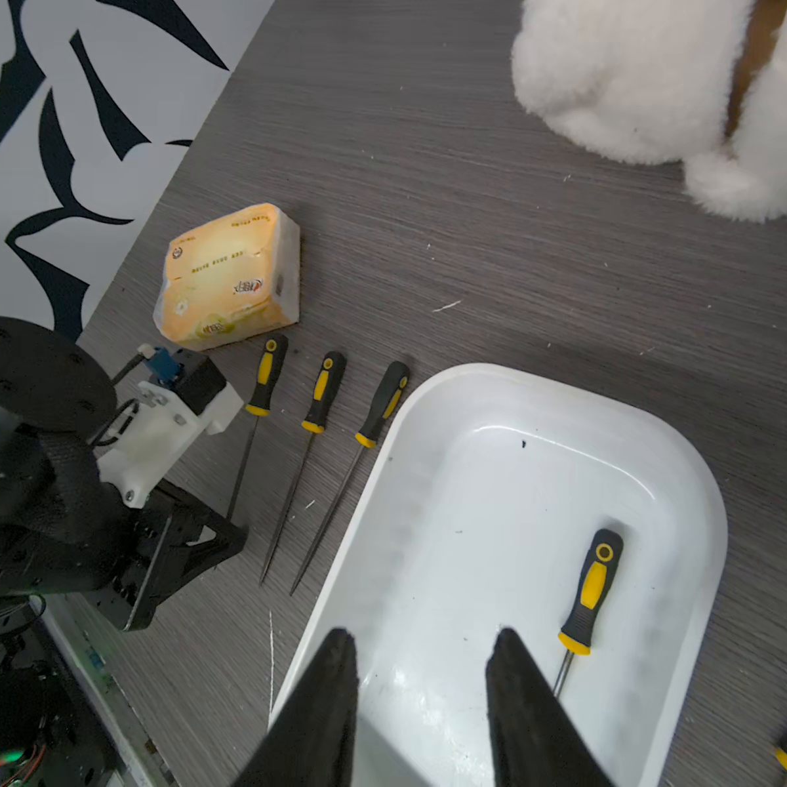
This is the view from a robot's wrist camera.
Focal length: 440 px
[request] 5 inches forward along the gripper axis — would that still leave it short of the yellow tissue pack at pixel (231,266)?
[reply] yes
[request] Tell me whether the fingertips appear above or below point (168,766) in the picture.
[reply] Above
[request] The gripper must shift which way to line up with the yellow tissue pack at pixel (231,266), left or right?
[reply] Left!
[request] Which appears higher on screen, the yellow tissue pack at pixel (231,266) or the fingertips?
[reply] The yellow tissue pack at pixel (231,266)
